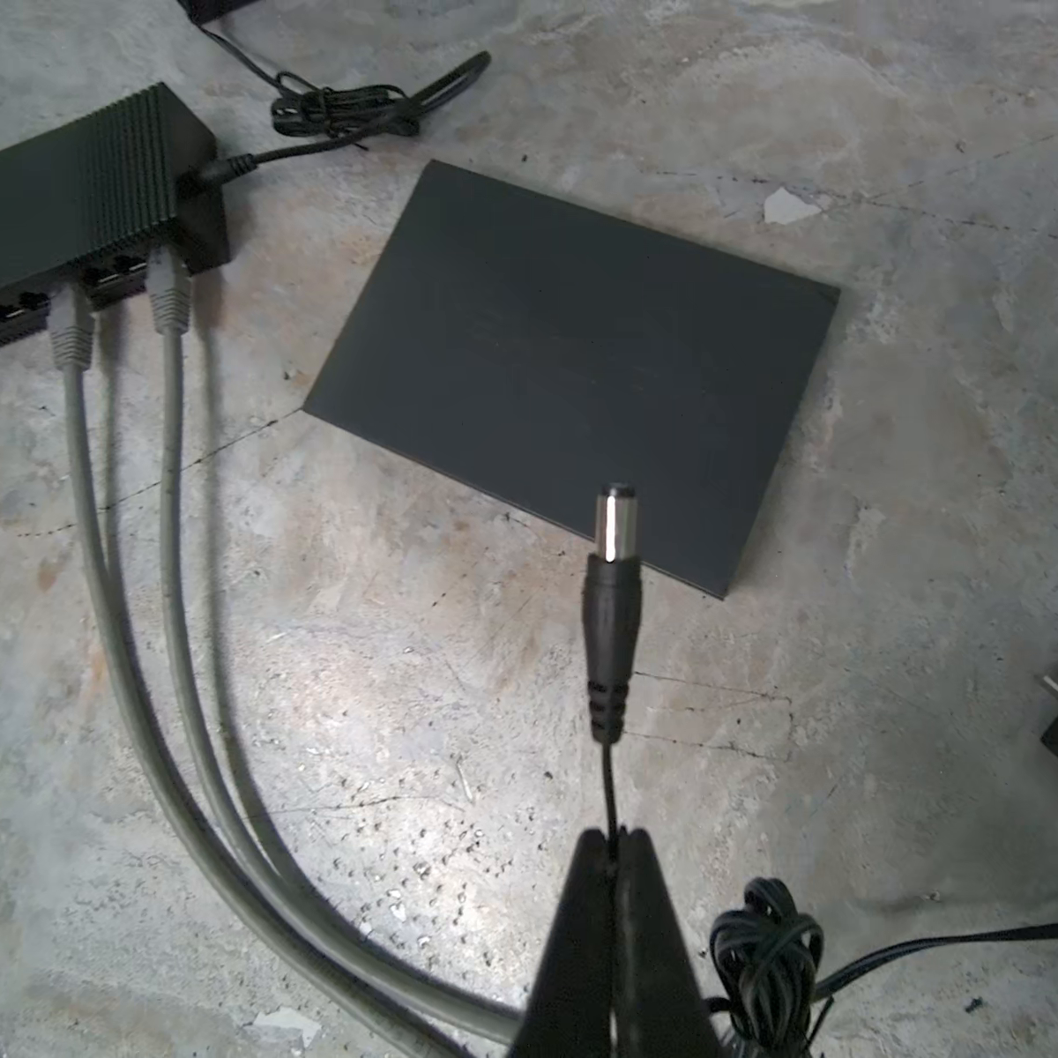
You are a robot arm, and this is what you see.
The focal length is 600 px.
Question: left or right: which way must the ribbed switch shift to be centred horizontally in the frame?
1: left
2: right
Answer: 2

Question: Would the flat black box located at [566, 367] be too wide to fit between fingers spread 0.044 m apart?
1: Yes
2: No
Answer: 1

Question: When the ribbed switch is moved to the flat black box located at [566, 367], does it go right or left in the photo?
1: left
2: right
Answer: 2

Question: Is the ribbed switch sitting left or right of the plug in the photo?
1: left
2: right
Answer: 1

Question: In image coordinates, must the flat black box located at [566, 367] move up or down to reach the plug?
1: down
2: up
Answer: 1

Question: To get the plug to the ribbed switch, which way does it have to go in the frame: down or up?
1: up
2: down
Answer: 1

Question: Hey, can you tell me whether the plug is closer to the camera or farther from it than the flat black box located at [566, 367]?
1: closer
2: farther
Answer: 1

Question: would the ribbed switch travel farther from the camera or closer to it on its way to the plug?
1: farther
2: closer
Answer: 2

